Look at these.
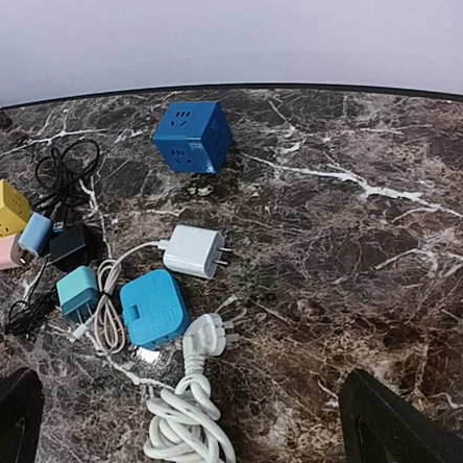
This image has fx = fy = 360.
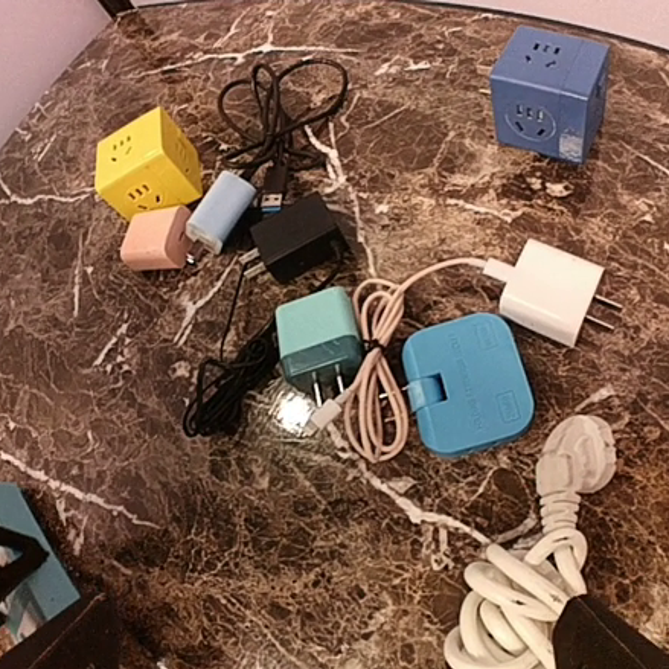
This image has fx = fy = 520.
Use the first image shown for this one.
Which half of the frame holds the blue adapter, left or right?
left
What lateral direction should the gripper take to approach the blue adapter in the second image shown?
right
